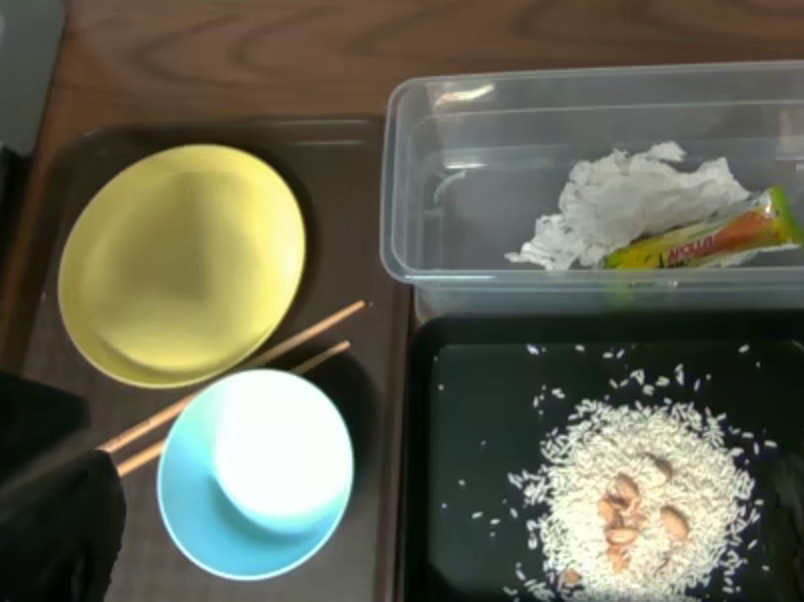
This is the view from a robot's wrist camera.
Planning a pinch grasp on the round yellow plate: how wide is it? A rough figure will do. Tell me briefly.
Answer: Around 19 cm, I'd say.
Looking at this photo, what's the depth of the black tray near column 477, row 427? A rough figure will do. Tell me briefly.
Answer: I'd estimate 42 cm.
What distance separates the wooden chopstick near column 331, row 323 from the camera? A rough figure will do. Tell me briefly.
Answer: It's about 46 cm away.
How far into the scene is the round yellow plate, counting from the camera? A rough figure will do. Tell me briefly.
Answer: 48 cm, roughly.
